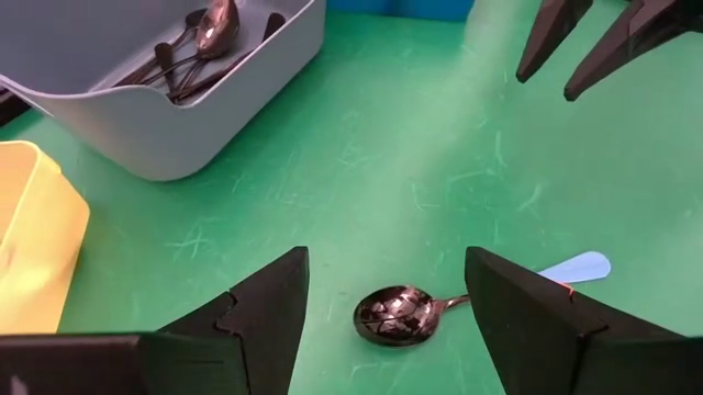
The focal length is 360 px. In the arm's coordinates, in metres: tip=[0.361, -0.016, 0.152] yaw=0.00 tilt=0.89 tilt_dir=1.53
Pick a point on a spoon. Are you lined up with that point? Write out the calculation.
Spoon: at (399, 313)
Going straight down, the gripper lands at: (364, 336)
Offset right in the picture ≈ 0.021 m
Offset up in the picture ≈ 0.013 m
Picture right, in the arm's axes = (cos(yaw), sin(yaw)) = (cos(0.00), sin(0.00)) = (1.000, 0.000)
Picture up, in the arm's axes = (-sin(yaw), cos(yaw)) = (0.000, 1.000)
Move = offset right × picture right + offset up × picture up = 0.021 × (1.000, 0.000) + 0.013 × (0.000, 1.000) = (0.021, 0.013) m
Target = tip + move = (0.361, -0.016) + (0.021, 0.013) = (0.382, -0.003) m
Distance to move = √(0.021² + 0.013²) = 0.025 m
Lined up (within 0.02 m)? 0.025 ≥ 0.02, so no
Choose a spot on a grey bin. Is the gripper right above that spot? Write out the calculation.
Grey bin: at (77, 43)
Going straight down, the gripper lands at: (364, 336)
Offset right in the picture ≈ -0.250 m
Offset up in the picture ≈ 0.237 m
Picture right, in the arm's axes = (cos(yaw), sin(yaw)) = (cos(0.00), sin(0.00)) = (1.000, 0.000)
Picture up, in the arm's axes = (-sin(yaw), cos(yaw)) = (0.000, 1.000)
Move = offset right × picture right + offset up × picture up = -0.250 × (1.000, 0.000) + 0.237 × (0.000, 1.000) = (-0.250, 0.237) m
Target = tip + move = (0.361, -0.016) + (-0.250, 0.237) = (0.111, 0.221) m
Distance to move = √((-0.250)² + 0.237²) = 0.344 m
Lined up (within 0.02 m)? 0.344 ≥ 0.02, so no
